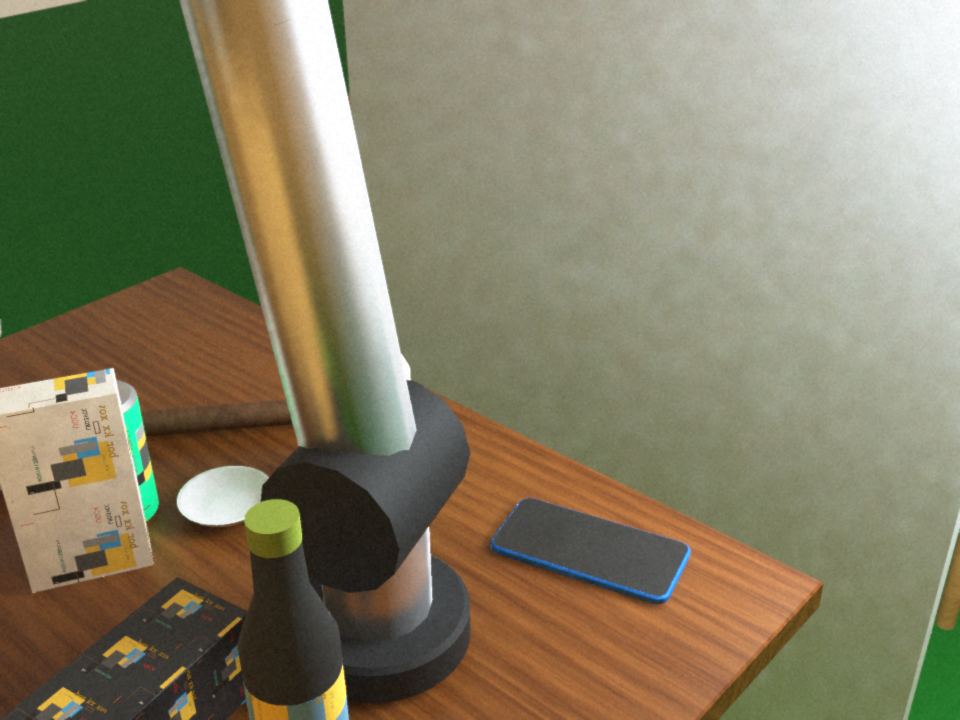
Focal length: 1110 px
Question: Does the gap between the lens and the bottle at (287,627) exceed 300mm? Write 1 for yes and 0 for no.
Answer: 1

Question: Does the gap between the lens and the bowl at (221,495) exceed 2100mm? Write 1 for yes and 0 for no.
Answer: 0

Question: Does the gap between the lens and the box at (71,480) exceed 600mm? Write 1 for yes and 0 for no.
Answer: 1

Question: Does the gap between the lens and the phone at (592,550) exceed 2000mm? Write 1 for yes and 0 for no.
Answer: 0

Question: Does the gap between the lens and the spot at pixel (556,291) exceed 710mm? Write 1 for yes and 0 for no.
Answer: 1

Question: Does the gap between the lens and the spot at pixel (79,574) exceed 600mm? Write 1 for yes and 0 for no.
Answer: 1

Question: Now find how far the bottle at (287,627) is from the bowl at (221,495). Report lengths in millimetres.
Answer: It's about 388mm.

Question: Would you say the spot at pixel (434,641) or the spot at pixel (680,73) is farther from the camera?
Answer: The spot at pixel (680,73) is farther.

